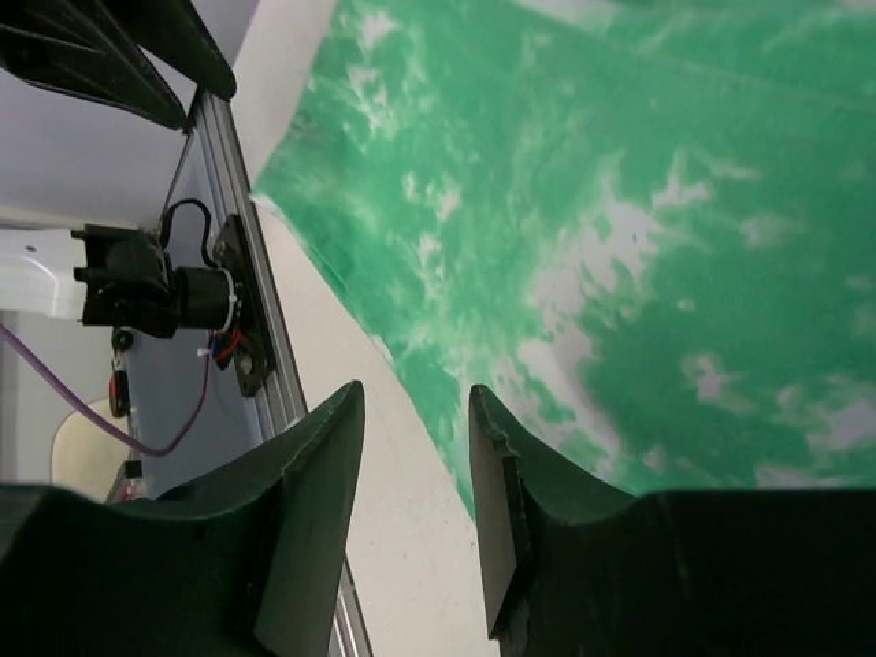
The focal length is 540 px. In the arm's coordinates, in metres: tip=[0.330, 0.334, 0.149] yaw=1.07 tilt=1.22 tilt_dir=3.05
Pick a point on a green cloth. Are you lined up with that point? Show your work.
Green cloth: at (594, 211)
Where the gripper would land if lowered vertically: (551, 402)
Error right in the image ≈ 0.026 m
Error up in the image ≈ 0.061 m
Image right, in the arm's axes = (cos(yaw), sin(yaw)) = (cos(1.07), sin(1.07)) = (0.480, 0.877)
Image up, in the arm's axes = (-sin(yaw), cos(yaw)) = (-0.877, 0.480)
Move = error right × image right + error up × image up = 0.026 × (0.480, 0.877) + 0.061 × (-0.877, 0.480) = (-0.041, 0.052) m
Goal = tip + move = (0.330, 0.334) + (-0.041, 0.052) = (0.289, 0.386) m
Length of the move = √((-0.041)² + 0.052²) = 0.066 m
Lined up (within 0.02 m)? 0.066 ≥ 0.02, so no
